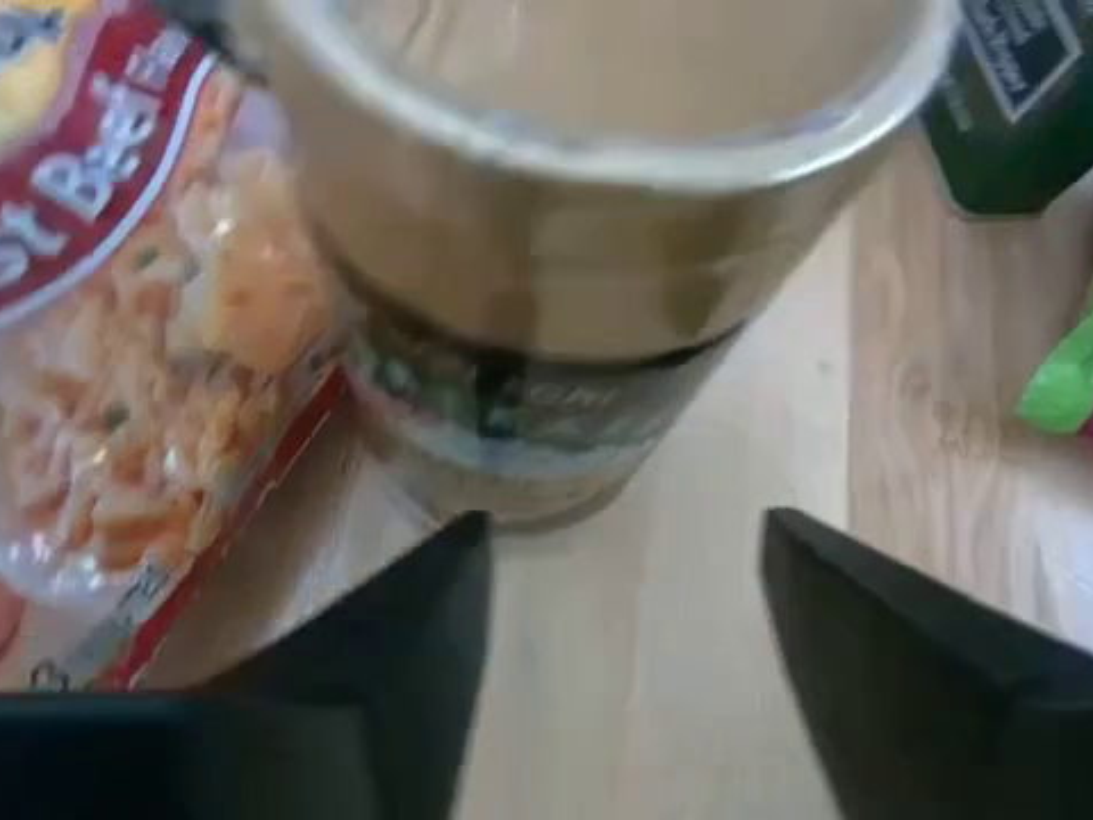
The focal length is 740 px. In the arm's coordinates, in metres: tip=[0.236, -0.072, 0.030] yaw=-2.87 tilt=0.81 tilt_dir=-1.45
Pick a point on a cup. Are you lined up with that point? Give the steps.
Cup: pixel (584, 160)
Where the gripper would land if it went straight down: (588, 609)
Offset right in the picture: about -0.020 m
Offset up in the picture: about 0.007 m
Picture right, in the arm's axes = (cos(yaw), sin(yaw)) = (cos(-2.87), sin(-2.87)) = (-0.963, -0.268)
Picture up, in the arm's axes = (-sin(yaw), cos(yaw)) = (0.268, -0.963)
Move = offset right * picture right + offset up * picture up = -0.020 * (-0.963, -0.268) + 0.007 * (0.268, -0.963) = (0.021, -0.001) m
New position = tip + move = (0.236, -0.072) + (0.021, -0.001) = (0.257, -0.073) m
Length of the move = sqrt(0.021^2 + (-0.001)^2) = 0.021 m
Lined up (within 0.02 m)? 0.021 >= 0.02, so no
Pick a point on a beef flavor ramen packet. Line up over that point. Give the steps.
Beef flavor ramen packet: pixel (89, 390)
Where the gripper would land if it went straight down: (588, 609)
Offset right in the picture: about -0.079 m
Offset up in the picture: about 0.018 m
Picture right, in the arm's axes = (cos(yaw), sin(yaw)) = (cos(-2.87), sin(-2.87)) = (-0.963, -0.268)
Picture up, in the arm's axes = (-sin(yaw), cos(yaw)) = (0.268, -0.963)
Move = offset right * picture right + offset up * picture up = -0.079 * (-0.963, -0.268) + 0.018 * (0.268, -0.963) = (0.081, 0.004) m
New position = tip + move = (0.236, -0.072) + (0.081, 0.004) = (0.317, -0.068) m
Length of the move = sqrt(0.081^2 + 0.004^2) = 0.081 m
Lined up before moving (within 0.02 m)? 0.081 >= 0.02, so no
